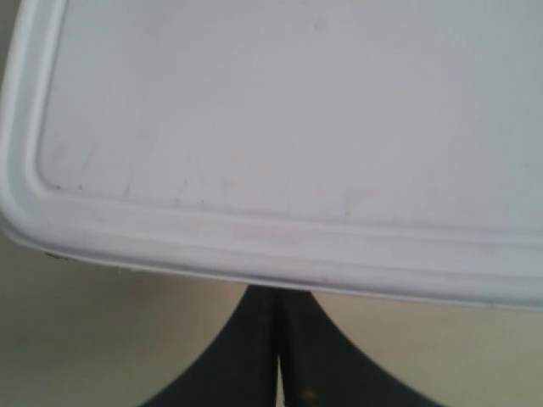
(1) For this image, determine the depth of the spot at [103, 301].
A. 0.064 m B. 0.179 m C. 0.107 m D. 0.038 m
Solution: B
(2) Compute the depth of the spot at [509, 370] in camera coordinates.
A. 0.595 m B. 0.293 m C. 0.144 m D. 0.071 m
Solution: C
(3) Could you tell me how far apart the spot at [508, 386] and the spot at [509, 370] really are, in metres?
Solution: 0.005 m
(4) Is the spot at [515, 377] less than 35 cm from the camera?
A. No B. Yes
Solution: B
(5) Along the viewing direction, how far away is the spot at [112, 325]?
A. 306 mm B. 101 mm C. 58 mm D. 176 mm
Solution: D
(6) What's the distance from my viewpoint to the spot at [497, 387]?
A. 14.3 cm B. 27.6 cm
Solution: A
